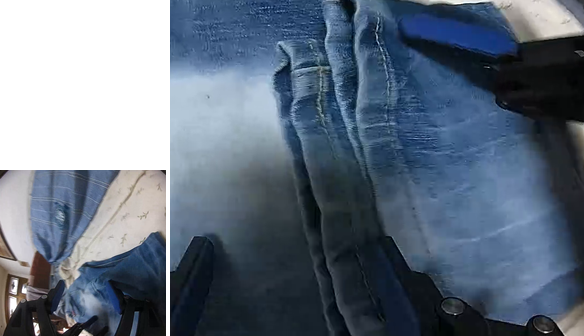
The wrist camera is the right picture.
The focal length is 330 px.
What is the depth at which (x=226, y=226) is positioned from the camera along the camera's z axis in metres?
0.105

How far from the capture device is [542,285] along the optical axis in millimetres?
131

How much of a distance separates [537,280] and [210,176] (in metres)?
0.146

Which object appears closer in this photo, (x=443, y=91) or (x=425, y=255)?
(x=425, y=255)

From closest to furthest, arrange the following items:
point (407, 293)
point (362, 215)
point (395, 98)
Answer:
point (407, 293) → point (362, 215) → point (395, 98)

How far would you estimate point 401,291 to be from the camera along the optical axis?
0.090m

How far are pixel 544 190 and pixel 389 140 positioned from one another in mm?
88

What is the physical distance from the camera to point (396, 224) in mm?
125

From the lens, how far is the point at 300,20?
158 mm

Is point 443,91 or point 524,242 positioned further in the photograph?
point 443,91

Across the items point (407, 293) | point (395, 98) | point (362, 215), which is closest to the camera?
point (407, 293)

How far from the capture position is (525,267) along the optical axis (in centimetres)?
13.3

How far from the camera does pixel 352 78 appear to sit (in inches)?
5.66

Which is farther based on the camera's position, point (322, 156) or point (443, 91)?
point (443, 91)

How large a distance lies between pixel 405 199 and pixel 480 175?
1.66 inches

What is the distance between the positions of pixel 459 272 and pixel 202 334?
96 mm

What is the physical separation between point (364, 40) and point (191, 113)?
8.4cm

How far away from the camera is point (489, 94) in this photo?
0.555ft

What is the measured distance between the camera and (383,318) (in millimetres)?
103

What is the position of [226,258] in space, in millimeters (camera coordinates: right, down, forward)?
(-50, 32, 101)

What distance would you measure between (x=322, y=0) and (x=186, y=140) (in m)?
0.103

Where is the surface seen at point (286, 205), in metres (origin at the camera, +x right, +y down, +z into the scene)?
(-0.033, 0.014, 0.117)

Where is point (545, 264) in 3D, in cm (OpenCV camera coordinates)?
(8.2, 4.4, 13.7)
